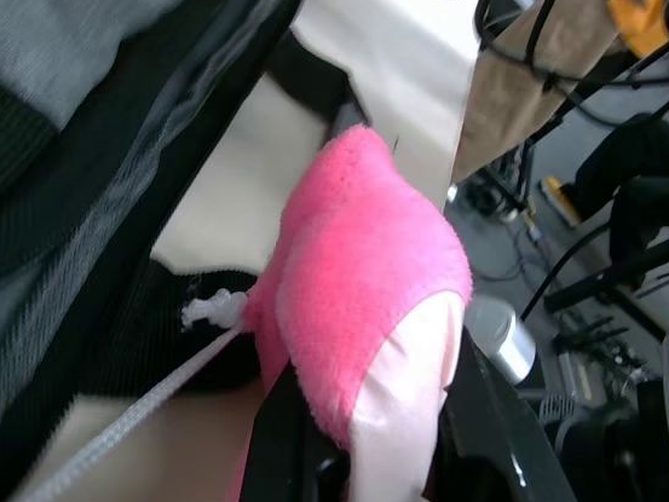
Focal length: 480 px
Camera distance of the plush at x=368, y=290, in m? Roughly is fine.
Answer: It's about 0.06m away.
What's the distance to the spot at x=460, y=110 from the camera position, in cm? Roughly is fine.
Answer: It's 25cm away.
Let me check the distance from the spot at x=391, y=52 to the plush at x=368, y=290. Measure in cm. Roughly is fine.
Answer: That's roughly 21cm.
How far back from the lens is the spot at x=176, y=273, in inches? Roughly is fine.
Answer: The depth is 5in.
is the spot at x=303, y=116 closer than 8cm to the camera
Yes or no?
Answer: No
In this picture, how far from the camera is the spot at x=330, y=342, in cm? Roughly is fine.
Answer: Maybe 6cm.
